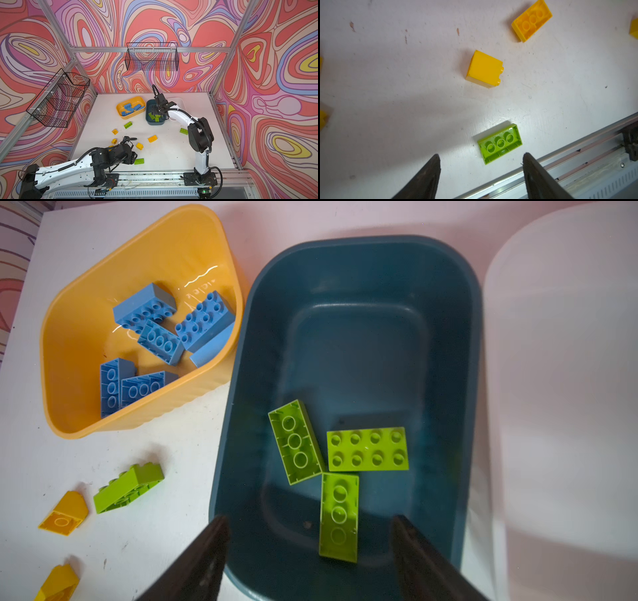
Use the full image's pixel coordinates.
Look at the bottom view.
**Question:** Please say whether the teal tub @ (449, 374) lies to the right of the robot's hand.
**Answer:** yes

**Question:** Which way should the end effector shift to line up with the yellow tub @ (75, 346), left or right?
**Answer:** left

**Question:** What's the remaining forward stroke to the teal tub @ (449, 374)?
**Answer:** ~3.4 inches

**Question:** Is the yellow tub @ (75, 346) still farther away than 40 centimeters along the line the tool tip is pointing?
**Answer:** no

